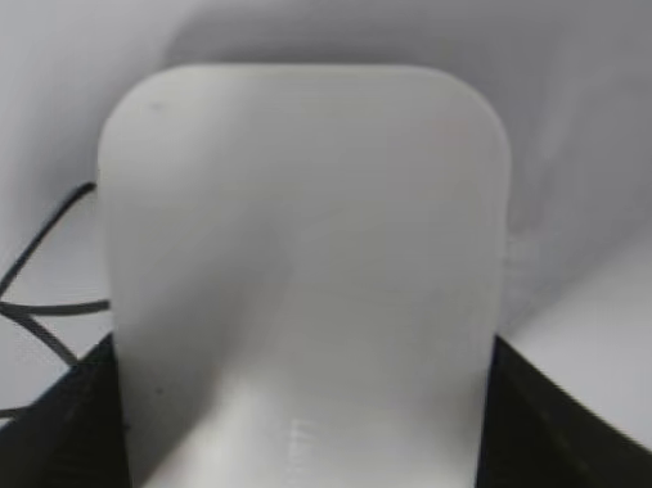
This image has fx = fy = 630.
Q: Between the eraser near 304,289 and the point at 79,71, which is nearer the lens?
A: the eraser near 304,289
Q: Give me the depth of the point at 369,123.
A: 9.5 centimeters
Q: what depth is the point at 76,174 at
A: 13.1 centimeters
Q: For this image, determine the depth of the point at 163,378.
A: 10.3 centimeters
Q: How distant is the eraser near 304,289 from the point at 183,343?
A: 2.2 centimeters
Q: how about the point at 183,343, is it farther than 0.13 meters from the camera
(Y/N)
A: N
